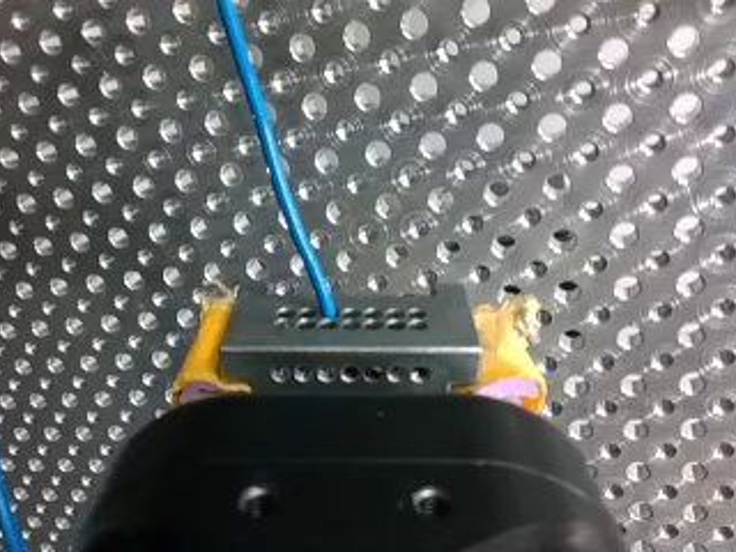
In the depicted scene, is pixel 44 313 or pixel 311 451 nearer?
pixel 311 451

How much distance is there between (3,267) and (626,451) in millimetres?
284

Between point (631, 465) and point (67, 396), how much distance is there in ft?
0.871

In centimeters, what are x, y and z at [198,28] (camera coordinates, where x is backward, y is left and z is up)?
(-24.8, 6.1, 8.9)

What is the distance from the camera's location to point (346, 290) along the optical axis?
27.6 centimetres

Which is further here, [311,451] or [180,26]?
[180,26]

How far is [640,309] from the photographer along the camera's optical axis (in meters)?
0.250

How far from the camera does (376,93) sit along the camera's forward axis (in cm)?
24.1

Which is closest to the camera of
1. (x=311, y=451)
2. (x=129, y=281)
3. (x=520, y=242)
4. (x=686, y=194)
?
(x=311, y=451)

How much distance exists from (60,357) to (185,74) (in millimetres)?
160

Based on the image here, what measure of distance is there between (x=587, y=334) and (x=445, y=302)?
150 millimetres

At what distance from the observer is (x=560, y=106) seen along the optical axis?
0.751 feet

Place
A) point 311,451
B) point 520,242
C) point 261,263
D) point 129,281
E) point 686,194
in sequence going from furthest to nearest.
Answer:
1. point 129,281
2. point 261,263
3. point 520,242
4. point 686,194
5. point 311,451

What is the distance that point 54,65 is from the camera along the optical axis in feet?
0.878

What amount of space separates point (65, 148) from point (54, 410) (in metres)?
0.143

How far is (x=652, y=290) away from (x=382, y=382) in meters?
0.164

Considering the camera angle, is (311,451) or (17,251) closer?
(311,451)

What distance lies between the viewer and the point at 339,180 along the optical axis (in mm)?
258

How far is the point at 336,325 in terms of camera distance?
4.68 inches

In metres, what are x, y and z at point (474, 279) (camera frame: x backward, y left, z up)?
(-0.261, -0.040, -0.001)

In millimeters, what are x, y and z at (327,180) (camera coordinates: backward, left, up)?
(-259, 15, 36)

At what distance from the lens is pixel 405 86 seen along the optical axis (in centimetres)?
23.8

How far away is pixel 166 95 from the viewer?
0.261 m
